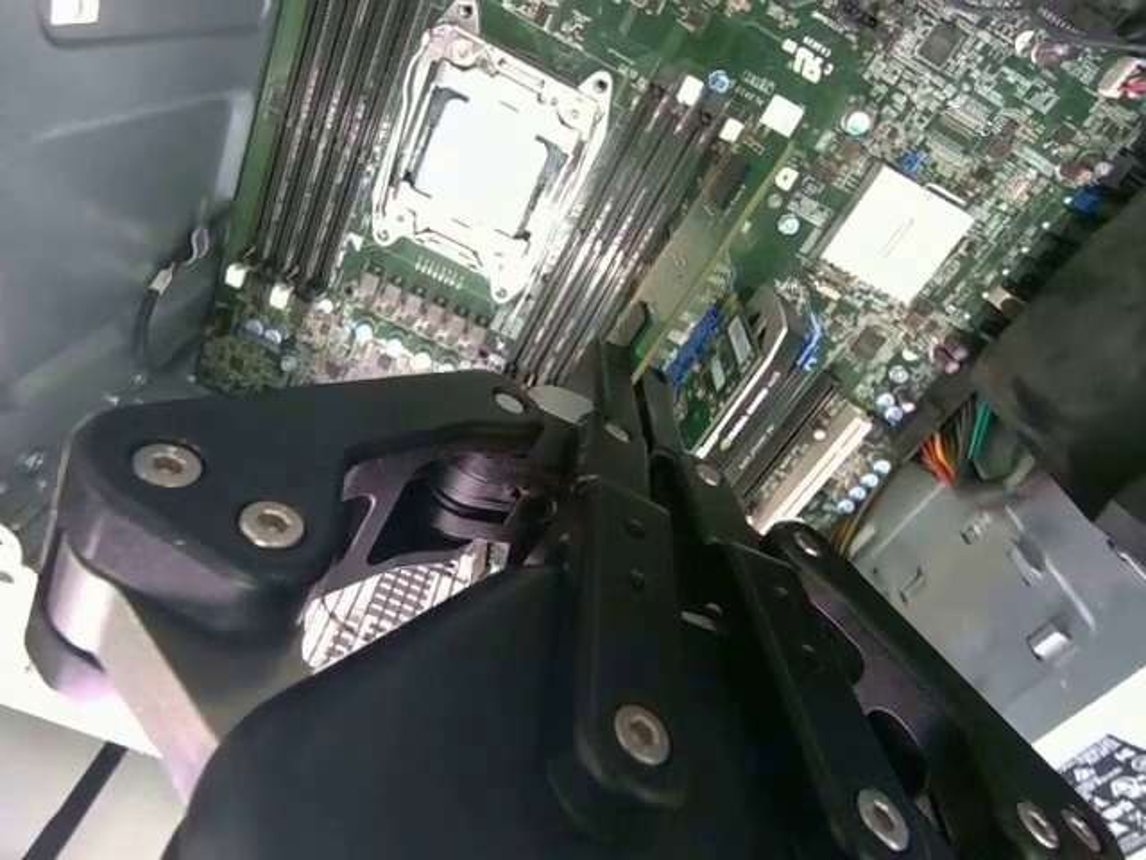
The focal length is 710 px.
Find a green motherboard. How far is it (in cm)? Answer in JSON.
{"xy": [892, 153], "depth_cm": 27.2}
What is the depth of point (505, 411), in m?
0.12
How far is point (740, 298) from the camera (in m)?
0.30
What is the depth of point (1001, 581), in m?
0.27
